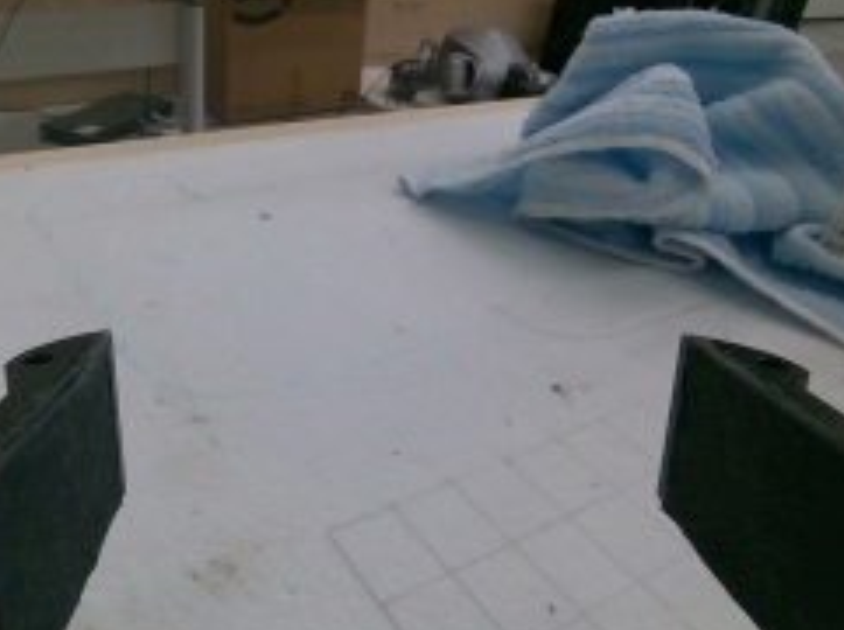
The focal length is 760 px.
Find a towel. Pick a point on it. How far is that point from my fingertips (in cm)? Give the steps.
Where the fingertips would meet: pixel (383, 393), depth: about 11.4 cm
Towel: pixel (691, 148), depth: about 29.1 cm
Ahead = object depth - fingertip depth = 29.1 - 11.4 = 17.7 cm
Right of the fingertips: about 13.4 cm
Down from the fingertips: about -8.2 cm
Distance = sqrt(ahead^2 + right^2 + down^2) = sqrt(17.7^2 + 13.4^2 + (-8.2)^2) = 23.7 cm
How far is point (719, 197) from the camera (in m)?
0.307
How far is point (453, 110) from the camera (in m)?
0.503
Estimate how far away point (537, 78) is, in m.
2.443
